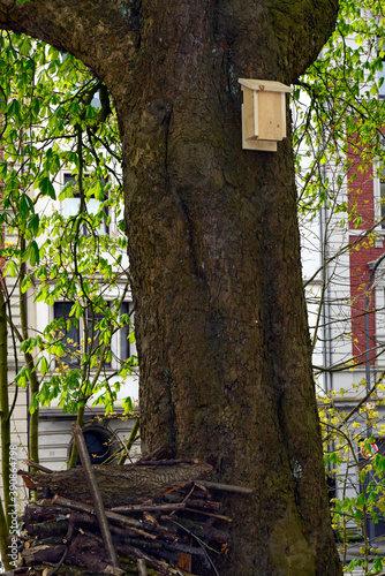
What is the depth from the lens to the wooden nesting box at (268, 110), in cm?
611.3
